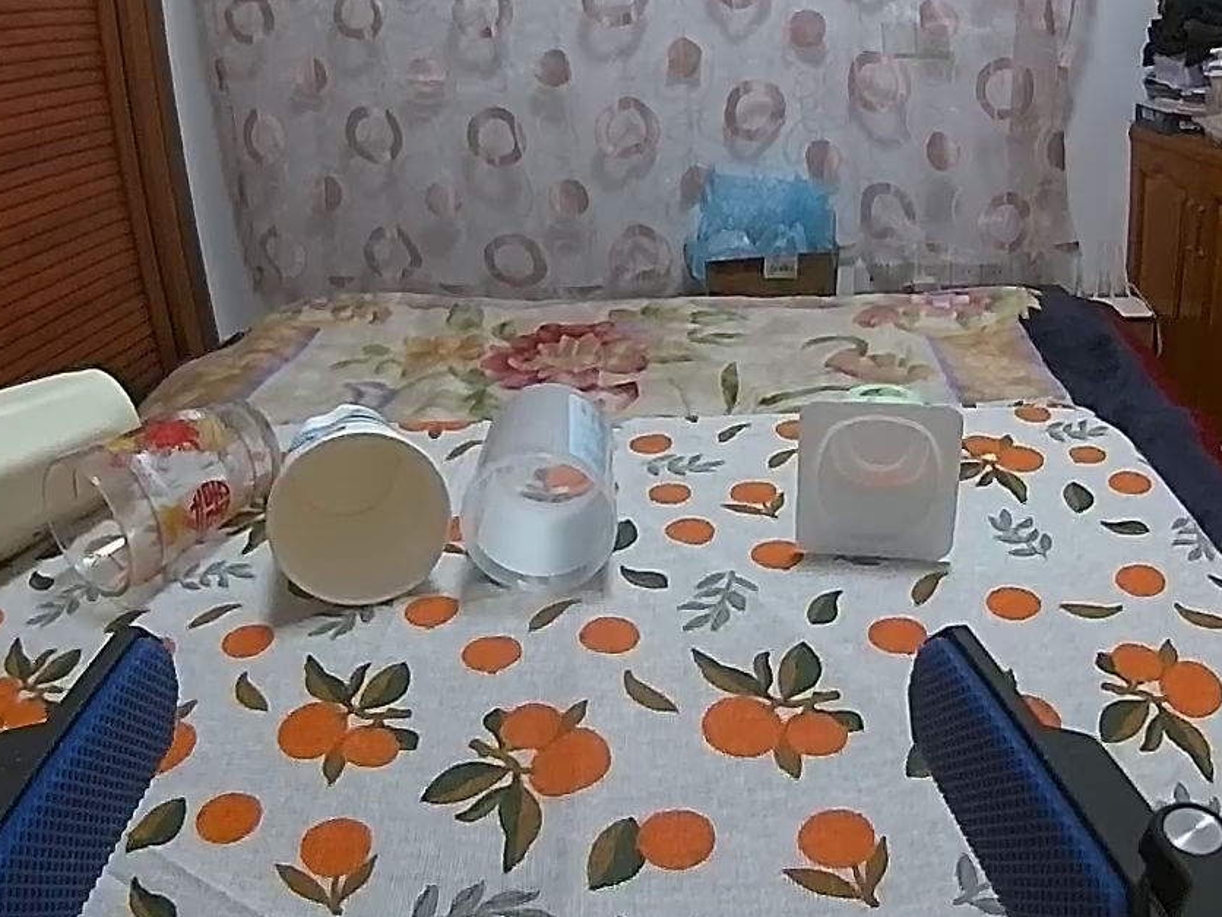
### Which would be the incorrect pick if the instruction was 'take the one on the right in this view', the striped paper cup near (358, 506) or the frosted plastic cup near (544, 492)?
A: the frosted plastic cup
B: the striped paper cup
B

### Measuring sideways from the striped paper cup near (358, 506), which edge of the frame, left or right, could a ruler reach only in the longest distance?
A: right
B: left
A

